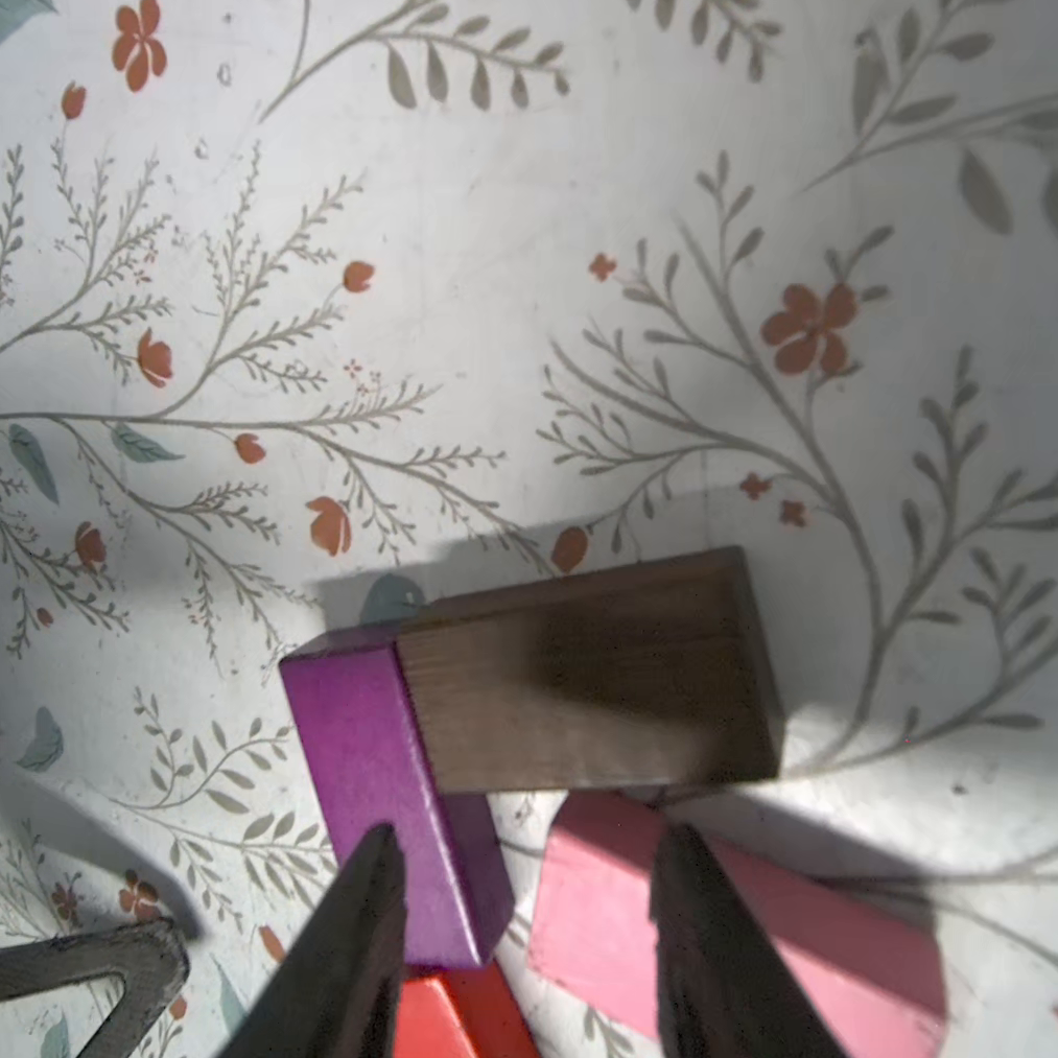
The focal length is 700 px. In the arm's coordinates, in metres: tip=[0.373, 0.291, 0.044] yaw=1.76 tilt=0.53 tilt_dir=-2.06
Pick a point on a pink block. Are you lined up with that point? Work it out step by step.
Pink block: pixel (864, 964)
Where the gripper would land: (590, 787)
Offset right in the picture: about 0.040 m
Offset up in the picture: about -0.018 m
Picture right, in the arm's axes = (cos(yaw), sin(yaw)) = (cos(1.76), sin(1.76)) = (-0.188, 0.982)
Picture up, in the arm's axes = (-sin(yaw), cos(yaw)) = (-0.982, -0.188)
Move = offset right * picture right + offset up * picture up = 0.040 * (-0.188, 0.982) + (-0.018) * (-0.982, -0.188) = (0.010, 0.043) m
New position = tip + move = (0.373, 0.291) + (0.010, 0.043) = (0.383, 0.334) m
Distance to move = sqrt(0.010^2 + 0.043^2) = 0.044 m
Lined up (within 0.02 m)? 0.044 >= 0.02, so no
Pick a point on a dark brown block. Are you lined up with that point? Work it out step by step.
Dark brown block: pixel (579, 681)
Where the gripper would land: (590, 787)
Offset right in the picture: about -0.002 m
Offset up in the picture: about 0.017 m
Picture right, in the arm's axes = (cos(yaw), sin(yaw)) = (cos(1.76), sin(1.76)) = (-0.188, 0.982)
Picture up, in the arm's axes = (-sin(yaw), cos(yaw)) = (-0.982, -0.188)
Move = offset right * picture right + offset up * picture up = -0.002 * (-0.188, 0.982) + 0.017 * (-0.982, -0.188) = (-0.016, -0.005) m
New position = tip + move = (0.373, 0.291) + (-0.016, -0.005) = (0.357, 0.286) m
Distance to move = sqrt((-0.016)^2 + (-0.005)^2) = 0.017 m
Lined up (within 0.02 m)? 0.017 < 0.02, so yes
